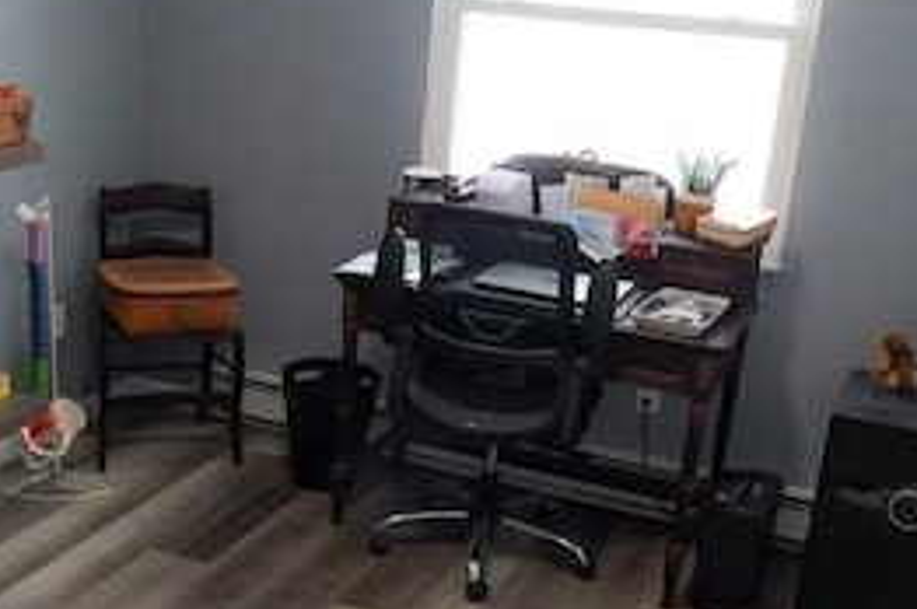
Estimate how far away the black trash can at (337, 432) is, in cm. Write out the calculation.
Edges: (330, 357), (330, 491)
Physical size ≈ 39.7 cm
Size in pixels = 491 - 357 = 134 px
Focal length ≈ 1360 px
Distance from the camera = focal length · physical size / size in pixels = 1360 · 39.7 / 134 = 402.9 cm
